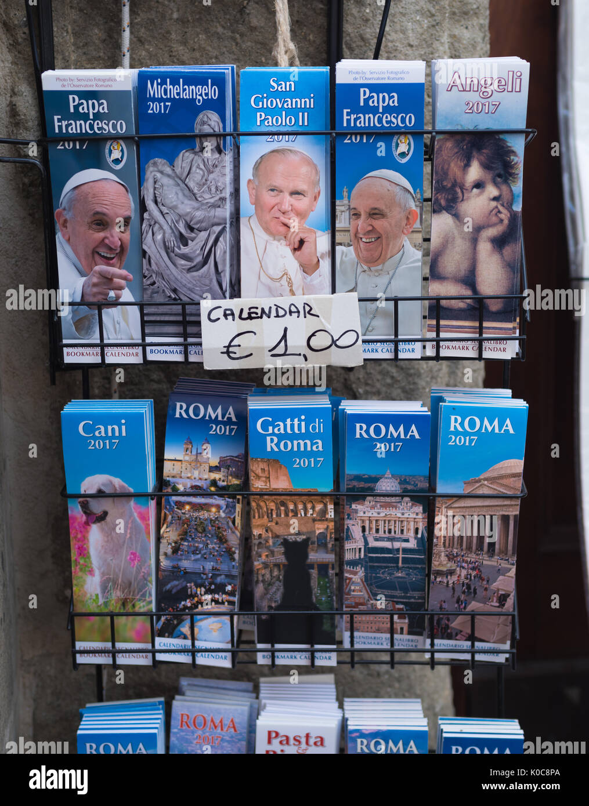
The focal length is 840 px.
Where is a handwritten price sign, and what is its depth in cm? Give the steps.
Location: (282, 332)
Opposite edges: (203, 334), (358, 329)
Span in pixels = √((358 - 203)² + (334 - 329)²) = 155 px
Real span ≈ 9.3 cm
Depth = focal length × real span / span in pixels = 840 × 9.3 / 155 = 50.4 cm
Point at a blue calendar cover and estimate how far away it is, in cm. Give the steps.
Location: (477, 202)
Opposite edges: (473, 355), (480, 60)
Span in pixels = √((480 - 473)² + (355 - 60)²) = 295 px
Real span ≈ 17.9 cm
Depth = focal length × real span / span in pixels = 840 × 17.9 / 295 = 51.0 cm
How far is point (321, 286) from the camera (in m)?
0.520
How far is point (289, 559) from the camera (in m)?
0.540
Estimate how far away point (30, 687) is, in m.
0.650
